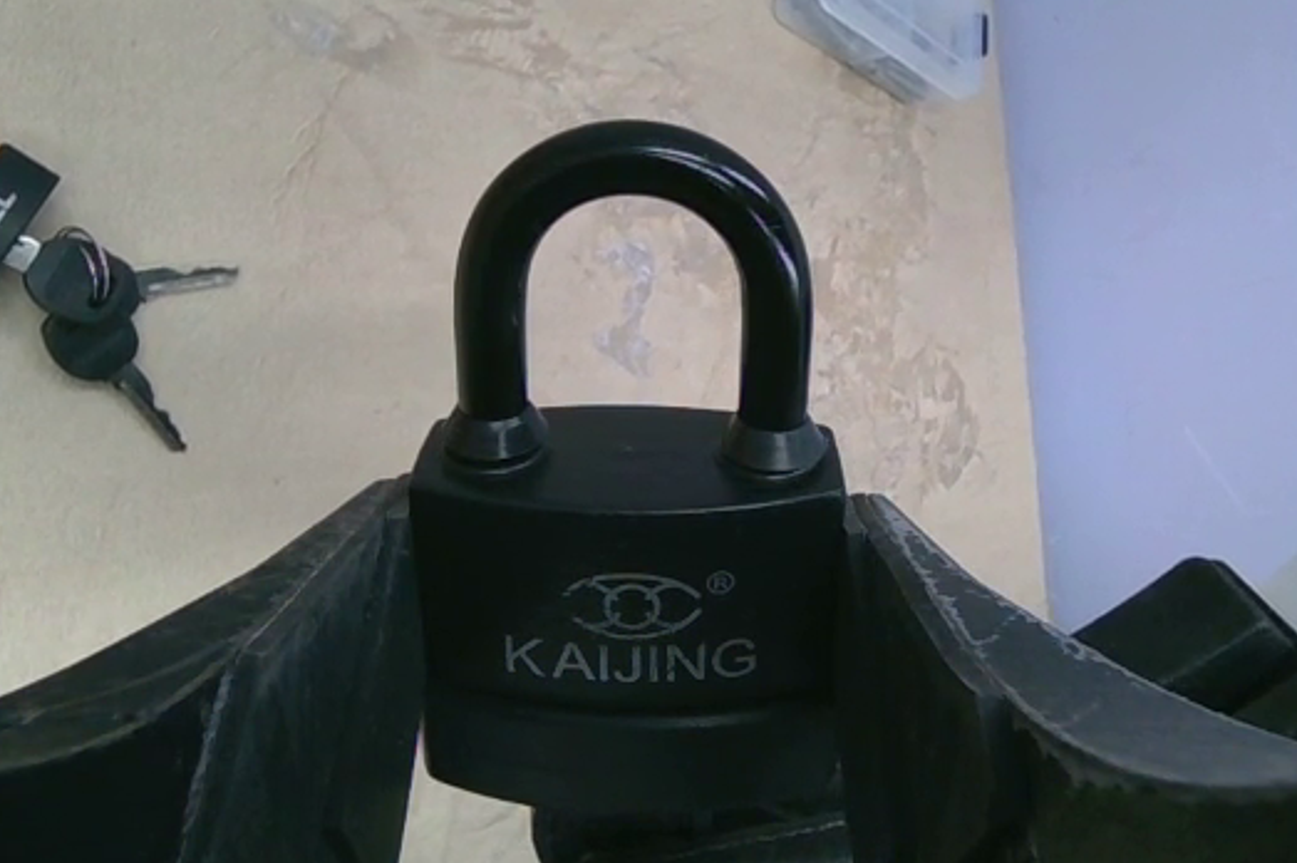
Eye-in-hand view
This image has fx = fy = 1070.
### Which piece, left or right, would the black padlock land in if the picture were sliced top to bottom at a point between the key @ (88, 345) and the black padlock?
Right.

### When passing the black padlock over to the key @ (88, 345), does the object travel rightward in the photo?
No.

